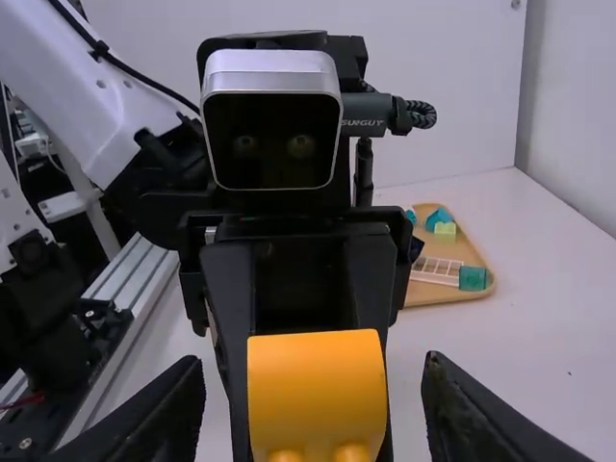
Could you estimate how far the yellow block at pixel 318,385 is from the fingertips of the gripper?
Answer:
About 11 millimeters.
